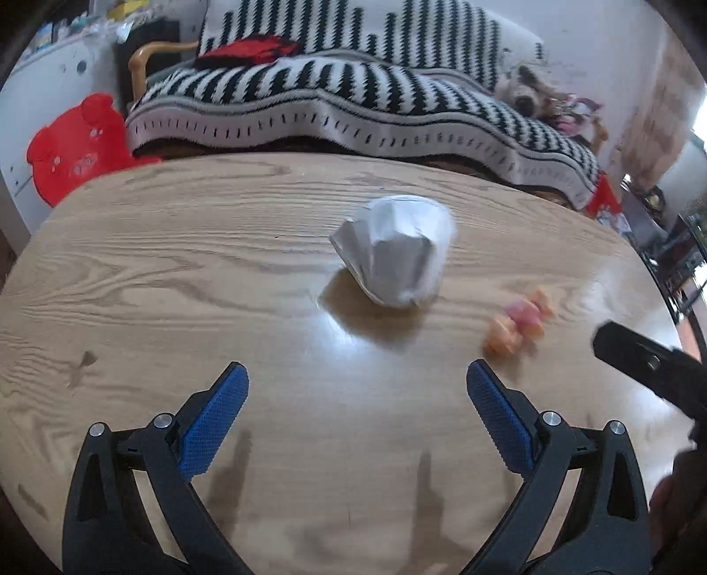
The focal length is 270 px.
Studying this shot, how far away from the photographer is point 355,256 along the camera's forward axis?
0.16 m

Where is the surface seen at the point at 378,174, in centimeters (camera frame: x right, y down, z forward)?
(2.8, -13.0, 29.4)

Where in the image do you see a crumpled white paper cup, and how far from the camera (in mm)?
(398, 250), 149 mm

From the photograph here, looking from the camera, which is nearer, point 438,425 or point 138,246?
point 438,425

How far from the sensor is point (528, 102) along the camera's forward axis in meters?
0.59

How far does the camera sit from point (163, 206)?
227mm

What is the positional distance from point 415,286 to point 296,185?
0.18 m

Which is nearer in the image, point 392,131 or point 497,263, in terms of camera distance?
point 497,263

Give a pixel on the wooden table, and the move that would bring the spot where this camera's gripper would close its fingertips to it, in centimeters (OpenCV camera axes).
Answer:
(177, 274), offset (-14.0, -4.4, 5.1)

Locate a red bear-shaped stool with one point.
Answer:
[75, 146]

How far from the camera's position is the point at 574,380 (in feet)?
0.55

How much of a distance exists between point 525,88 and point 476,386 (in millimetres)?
1003

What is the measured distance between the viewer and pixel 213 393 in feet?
0.27

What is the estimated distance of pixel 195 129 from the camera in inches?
21.55

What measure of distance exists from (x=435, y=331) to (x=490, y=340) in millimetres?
40

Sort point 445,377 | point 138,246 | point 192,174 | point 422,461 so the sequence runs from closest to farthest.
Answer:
point 422,461 < point 445,377 < point 138,246 < point 192,174

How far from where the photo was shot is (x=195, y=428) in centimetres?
6.4

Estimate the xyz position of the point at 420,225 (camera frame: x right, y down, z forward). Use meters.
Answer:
(0.037, -0.035, 0.149)

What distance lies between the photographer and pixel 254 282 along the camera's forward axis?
188 mm
